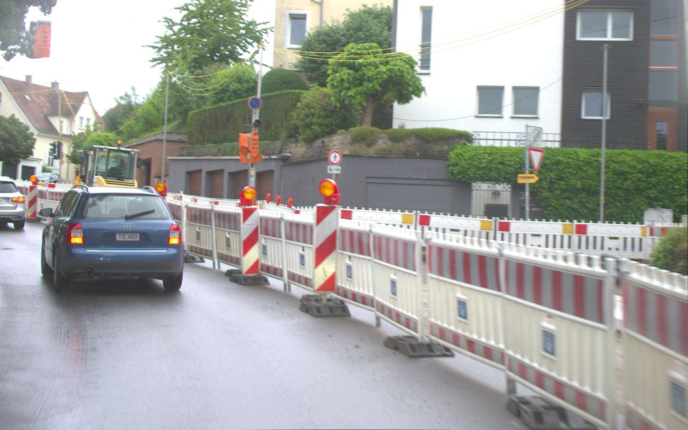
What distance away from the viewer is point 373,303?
13.6 meters

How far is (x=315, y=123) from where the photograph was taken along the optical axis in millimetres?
39190

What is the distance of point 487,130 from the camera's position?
3880 centimetres

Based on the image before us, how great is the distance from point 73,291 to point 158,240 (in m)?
1.39

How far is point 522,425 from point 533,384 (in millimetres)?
559

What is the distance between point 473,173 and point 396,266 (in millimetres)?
23438

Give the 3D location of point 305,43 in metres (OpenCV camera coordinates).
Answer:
(-1.69, -7.73, 57.25)

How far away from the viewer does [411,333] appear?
1259 centimetres

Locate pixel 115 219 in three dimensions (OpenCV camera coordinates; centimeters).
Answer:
(-290, 12, 1576)

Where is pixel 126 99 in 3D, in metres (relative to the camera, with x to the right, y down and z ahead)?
(-13.29, -6.84, 75.86)

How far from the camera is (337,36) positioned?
52.2 m

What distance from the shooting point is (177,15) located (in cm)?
7564

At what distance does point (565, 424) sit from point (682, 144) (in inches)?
1241

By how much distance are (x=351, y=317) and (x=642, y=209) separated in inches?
881

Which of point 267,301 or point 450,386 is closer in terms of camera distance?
point 450,386

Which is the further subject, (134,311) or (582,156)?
(582,156)

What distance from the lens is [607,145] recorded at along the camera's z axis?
37939 millimetres

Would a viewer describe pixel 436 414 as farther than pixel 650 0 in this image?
No

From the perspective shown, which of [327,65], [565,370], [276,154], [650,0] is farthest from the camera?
[327,65]

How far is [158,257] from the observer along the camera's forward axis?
1574 centimetres

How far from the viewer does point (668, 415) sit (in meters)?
6.13

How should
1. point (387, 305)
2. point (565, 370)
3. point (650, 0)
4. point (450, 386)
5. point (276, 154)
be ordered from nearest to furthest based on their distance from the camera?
point (565, 370), point (450, 386), point (387, 305), point (650, 0), point (276, 154)

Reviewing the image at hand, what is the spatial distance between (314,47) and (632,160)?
21.6 meters
